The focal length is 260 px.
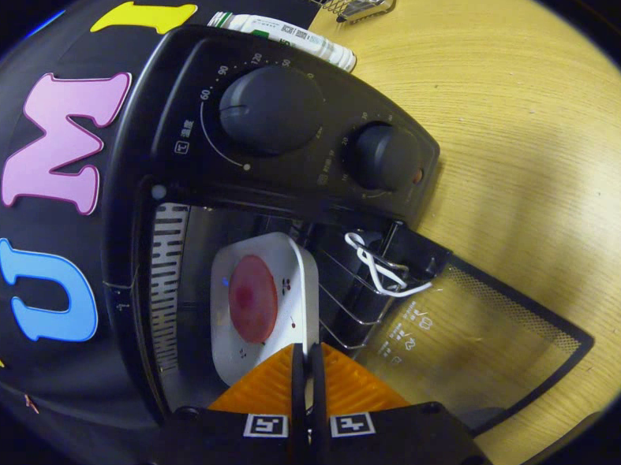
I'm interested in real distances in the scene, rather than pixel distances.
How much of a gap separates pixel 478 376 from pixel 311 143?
0.199 meters

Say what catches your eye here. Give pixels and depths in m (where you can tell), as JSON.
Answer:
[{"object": "white packet", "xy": [288, 35]}, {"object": "white square plate", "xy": [280, 262], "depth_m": 0.180}, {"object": "oven", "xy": [288, 143], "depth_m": 0.085}, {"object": "big knob", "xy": [270, 109], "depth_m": 0.074}, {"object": "smaller knob", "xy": [383, 155], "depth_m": 0.108}, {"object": "wire rack", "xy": [351, 294]}]

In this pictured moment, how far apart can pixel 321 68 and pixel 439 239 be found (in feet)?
0.514

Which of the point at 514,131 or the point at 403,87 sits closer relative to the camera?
the point at 514,131

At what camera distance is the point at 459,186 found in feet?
0.555

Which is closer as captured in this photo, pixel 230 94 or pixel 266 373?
pixel 230 94

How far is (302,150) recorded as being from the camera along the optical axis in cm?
10.0

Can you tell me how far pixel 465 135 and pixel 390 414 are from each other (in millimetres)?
209

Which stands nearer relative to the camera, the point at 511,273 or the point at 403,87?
the point at 511,273

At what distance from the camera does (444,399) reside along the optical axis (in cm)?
13.9

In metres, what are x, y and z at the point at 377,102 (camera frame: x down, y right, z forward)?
(-0.074, 0.033, 0.109)

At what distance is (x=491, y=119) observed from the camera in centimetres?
14.2

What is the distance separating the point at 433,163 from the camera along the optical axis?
0.155 m

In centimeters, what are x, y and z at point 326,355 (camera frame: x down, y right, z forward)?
(7.6, 0.9, 12.4)

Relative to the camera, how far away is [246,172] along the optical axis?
0.093m

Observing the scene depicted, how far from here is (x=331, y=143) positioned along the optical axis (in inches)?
4.19

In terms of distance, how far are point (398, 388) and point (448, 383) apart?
0.165 feet

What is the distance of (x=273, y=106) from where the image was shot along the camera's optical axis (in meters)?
0.074
